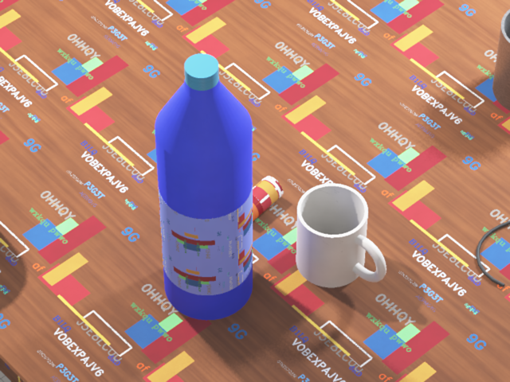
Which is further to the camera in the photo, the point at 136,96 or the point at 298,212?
the point at 136,96

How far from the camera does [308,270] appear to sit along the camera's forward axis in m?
1.843

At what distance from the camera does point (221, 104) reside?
1.636 m

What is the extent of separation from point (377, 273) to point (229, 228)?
171mm

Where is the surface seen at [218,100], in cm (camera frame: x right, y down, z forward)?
(-3.2, -7.9, 163.3)

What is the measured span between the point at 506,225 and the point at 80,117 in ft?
1.545

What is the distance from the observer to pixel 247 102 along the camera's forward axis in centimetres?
201.6

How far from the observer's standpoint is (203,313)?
181.6 cm

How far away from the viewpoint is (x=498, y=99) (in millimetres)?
2014

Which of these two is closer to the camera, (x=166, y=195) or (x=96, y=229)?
(x=166, y=195)

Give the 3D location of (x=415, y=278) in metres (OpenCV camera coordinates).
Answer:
(0.161, 0.087, 1.858)

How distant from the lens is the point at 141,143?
1.977 m

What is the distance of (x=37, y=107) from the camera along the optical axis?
2012mm

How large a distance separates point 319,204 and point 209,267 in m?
0.152

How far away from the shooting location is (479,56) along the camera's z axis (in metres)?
2.061

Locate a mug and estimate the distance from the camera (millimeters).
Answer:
[335,251], 1807 millimeters

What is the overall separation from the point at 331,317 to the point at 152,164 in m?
0.272

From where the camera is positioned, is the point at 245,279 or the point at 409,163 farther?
the point at 409,163
